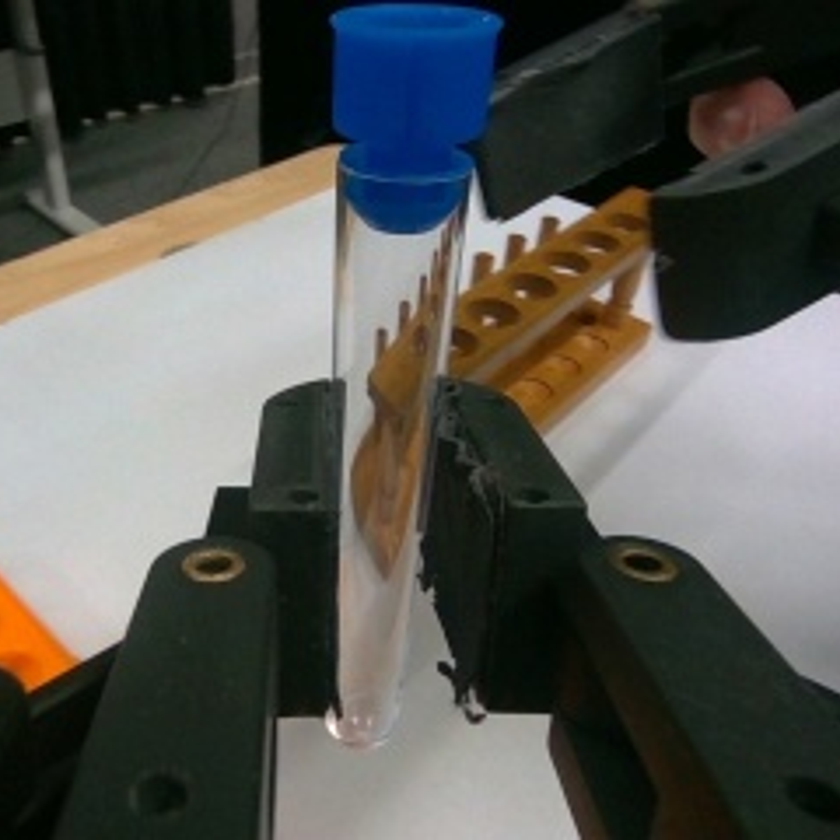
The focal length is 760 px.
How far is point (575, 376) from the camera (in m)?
0.39
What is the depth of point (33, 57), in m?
1.62
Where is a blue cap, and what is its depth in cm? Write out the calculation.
Pixel: (411, 50)
Edge pixels: (334, 91), (488, 91)
Size in the image = 488 - 334 = 154 px
Real size ~ 1.3 cm
Distance = focal length * real size / size in the image = 760 * 1.3 / 154 = 6.4 cm
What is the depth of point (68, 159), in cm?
219.5
